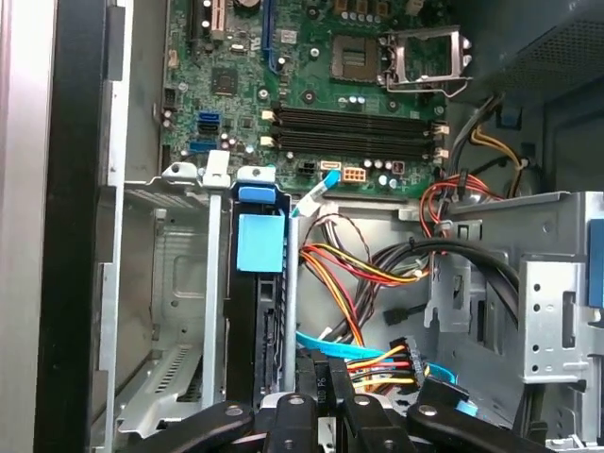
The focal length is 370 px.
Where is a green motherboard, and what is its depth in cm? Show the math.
Position in the image: (225, 77)
Endpoints: (165, 88), (444, 100)
Size in the image = √((444 − 165)² + (100 − 88)²) = 279 px
Real size ≈ 24.1 cm
Distance = focal length × real size / size in the image = 370 × 24.1 / 279 = 32.0 cm
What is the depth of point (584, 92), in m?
0.31
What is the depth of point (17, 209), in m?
0.14
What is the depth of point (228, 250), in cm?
17.5
